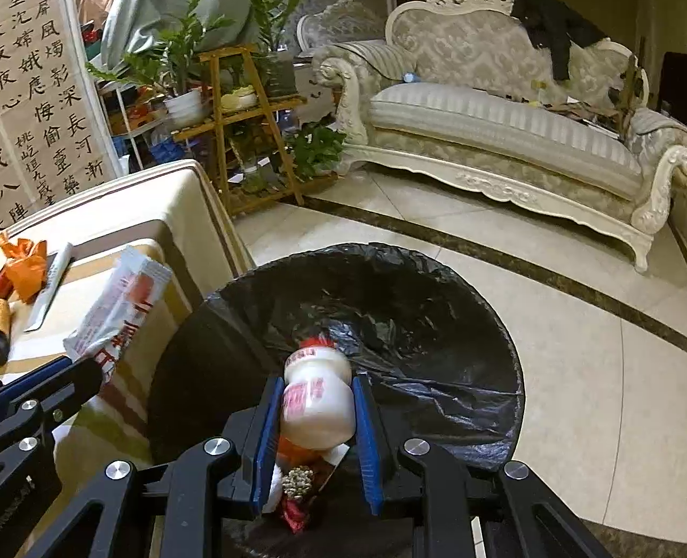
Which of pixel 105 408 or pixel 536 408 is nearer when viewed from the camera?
pixel 105 408

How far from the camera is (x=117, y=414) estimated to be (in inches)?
5.45

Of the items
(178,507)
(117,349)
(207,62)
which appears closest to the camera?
(178,507)

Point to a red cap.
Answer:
(317, 343)

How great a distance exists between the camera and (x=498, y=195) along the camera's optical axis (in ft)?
4.31

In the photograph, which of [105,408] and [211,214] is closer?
[105,408]

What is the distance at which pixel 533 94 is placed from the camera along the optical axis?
1308 millimetres

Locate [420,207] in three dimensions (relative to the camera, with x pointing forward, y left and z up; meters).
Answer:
(1.415, -0.342, 0.316)

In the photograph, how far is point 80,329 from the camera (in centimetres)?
11.4

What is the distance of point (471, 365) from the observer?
0.809ft

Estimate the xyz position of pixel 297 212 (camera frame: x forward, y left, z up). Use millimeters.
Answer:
(1445, 202, 300)

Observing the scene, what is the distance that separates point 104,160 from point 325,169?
3.043ft

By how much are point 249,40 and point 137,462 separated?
1791 millimetres

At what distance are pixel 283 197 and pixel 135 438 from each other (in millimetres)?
1461

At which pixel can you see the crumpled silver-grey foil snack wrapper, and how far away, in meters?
[118,309], 0.124 meters

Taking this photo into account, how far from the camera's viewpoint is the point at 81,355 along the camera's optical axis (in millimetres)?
112

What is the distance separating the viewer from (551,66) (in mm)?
1215

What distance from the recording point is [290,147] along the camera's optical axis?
1.40 meters

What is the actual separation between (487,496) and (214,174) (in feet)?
5.06
